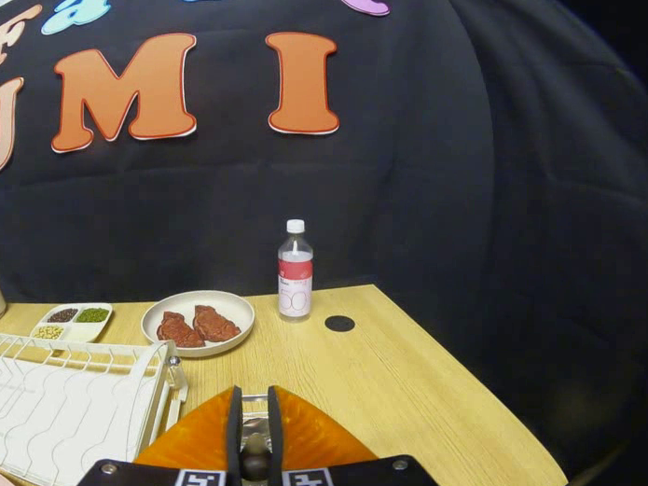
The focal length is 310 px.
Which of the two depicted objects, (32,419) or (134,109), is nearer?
(32,419)

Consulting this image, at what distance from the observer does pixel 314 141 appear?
1.959ft

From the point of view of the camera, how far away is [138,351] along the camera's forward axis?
0.279 meters

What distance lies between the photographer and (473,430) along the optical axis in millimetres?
242

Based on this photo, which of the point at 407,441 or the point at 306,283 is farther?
the point at 306,283

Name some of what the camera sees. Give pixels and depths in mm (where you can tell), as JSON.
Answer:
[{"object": "small dark disc", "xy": [339, 323], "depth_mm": 488}, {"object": "clear bottle", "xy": [295, 270]}, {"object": "spoon", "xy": [255, 455]}, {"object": "pale dish", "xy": [199, 324], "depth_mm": 434}, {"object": "orange ribbed basket", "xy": [197, 443], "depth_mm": 75}, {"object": "wooden table", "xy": [420, 401], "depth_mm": 301}]

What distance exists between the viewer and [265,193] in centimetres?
60.0

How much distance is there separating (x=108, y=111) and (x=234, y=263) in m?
0.468

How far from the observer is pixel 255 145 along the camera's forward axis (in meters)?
0.567

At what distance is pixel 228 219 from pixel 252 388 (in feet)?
1.284

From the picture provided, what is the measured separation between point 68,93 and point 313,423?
0.759 m

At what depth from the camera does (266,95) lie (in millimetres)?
542

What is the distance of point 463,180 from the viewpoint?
689 mm

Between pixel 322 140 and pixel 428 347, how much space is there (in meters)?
0.479

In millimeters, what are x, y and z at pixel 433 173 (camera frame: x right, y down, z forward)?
(266, -187, 680)

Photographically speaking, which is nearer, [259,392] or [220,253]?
[259,392]

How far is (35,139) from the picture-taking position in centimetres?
41.0

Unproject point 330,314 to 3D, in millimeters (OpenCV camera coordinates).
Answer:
(15, 141, 518)
